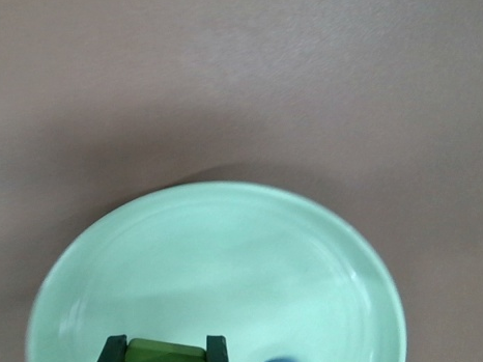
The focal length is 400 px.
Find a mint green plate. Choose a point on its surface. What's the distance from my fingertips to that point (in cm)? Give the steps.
Where the fingertips would meet: pixel (165, 357), depth ≈ 16.4 cm
Mint green plate: pixel (250, 263), depth ≈ 21.8 cm
Ahead = object depth − fingertip depth = 21.8 − 16.4 = 5.4 cm
Right of the fingertips ≈ 4.2 cm
Down from the fingertips ≈ -3.1 cm
Straight-line distance = √(ahead² + right² + down²) = √(5.4² + 4.2² + (-3.1)²) = 7.5 cm
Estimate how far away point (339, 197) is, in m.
0.211
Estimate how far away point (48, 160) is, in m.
0.207
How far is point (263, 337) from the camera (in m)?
0.230
